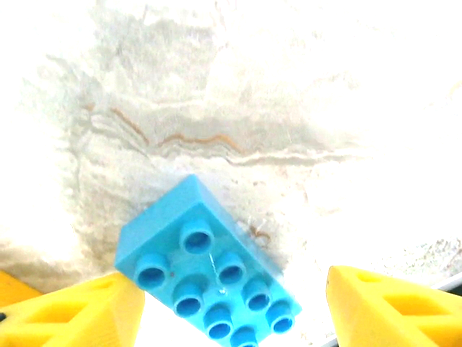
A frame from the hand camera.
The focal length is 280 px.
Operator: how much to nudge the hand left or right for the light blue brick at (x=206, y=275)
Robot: left 9 millimetres
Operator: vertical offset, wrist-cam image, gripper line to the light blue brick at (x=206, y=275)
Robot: up 6 millimetres
